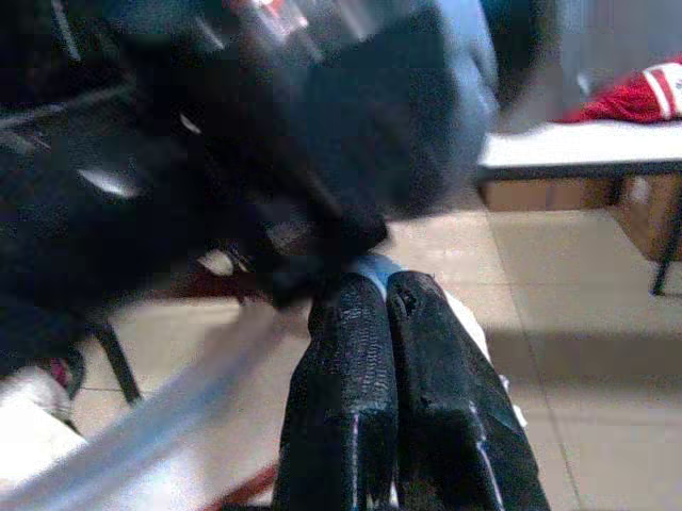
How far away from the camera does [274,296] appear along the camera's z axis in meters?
0.09

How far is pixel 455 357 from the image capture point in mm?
64

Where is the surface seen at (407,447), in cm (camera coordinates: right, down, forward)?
(0.9, 2.7, 6.0)

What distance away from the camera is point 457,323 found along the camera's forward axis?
2.84 inches

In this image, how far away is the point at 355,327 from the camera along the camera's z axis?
68 mm

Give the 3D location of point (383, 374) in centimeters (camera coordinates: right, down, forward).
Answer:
(0.6, 1.7, 6.2)

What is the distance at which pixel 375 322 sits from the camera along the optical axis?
71 millimetres

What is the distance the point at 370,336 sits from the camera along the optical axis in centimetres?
6.7

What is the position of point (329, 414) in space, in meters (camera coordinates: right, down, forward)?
(-0.002, 0.021, 0.057)

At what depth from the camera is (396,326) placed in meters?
0.07

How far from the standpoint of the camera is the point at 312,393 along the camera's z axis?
0.201 ft

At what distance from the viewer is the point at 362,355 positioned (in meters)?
0.06
